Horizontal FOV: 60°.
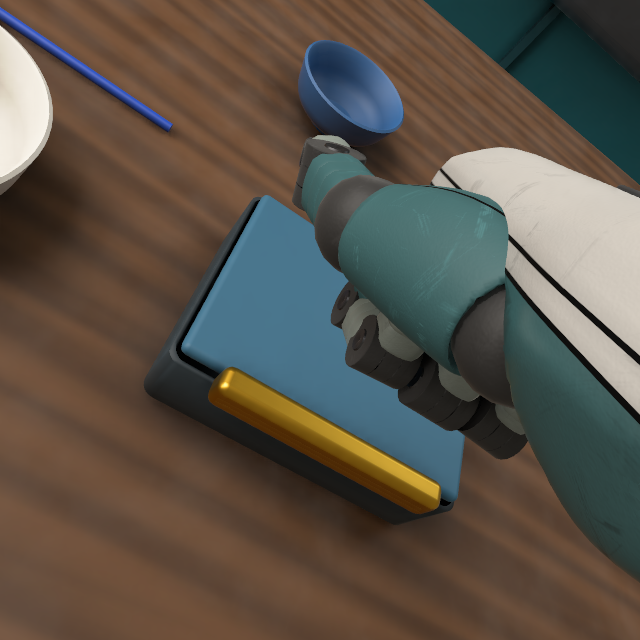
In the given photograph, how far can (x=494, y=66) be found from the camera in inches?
29.78

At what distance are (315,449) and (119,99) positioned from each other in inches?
10.97

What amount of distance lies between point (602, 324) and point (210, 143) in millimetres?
389

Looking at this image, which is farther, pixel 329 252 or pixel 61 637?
pixel 61 637

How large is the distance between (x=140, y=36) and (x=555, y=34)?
913 millimetres

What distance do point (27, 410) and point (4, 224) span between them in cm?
10.6

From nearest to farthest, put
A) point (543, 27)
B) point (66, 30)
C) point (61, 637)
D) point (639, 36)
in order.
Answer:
1. point (61, 637)
2. point (66, 30)
3. point (639, 36)
4. point (543, 27)

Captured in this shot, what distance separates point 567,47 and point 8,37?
1.063 meters

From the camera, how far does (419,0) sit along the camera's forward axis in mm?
725

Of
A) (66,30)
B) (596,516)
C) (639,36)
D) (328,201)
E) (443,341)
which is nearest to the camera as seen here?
(596,516)

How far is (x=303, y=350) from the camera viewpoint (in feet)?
0.972

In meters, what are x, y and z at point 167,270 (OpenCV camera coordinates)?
(-0.094, -0.031, 0.345)

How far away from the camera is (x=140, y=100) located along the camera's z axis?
0.396 m

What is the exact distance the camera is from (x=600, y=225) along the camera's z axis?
75 mm

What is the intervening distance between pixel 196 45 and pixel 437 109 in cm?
28.3

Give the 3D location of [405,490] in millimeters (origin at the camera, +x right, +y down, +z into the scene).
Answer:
(42, 84, 276)

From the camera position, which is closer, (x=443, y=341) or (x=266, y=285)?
(x=443, y=341)

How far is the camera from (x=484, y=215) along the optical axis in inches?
3.75

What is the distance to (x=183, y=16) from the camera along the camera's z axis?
463 millimetres

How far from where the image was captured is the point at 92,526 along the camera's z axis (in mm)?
261

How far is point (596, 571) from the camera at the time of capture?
42.2 cm

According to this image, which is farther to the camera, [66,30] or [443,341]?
[66,30]

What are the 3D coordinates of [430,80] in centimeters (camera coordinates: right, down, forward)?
(12.7, -27.5, 64.1)
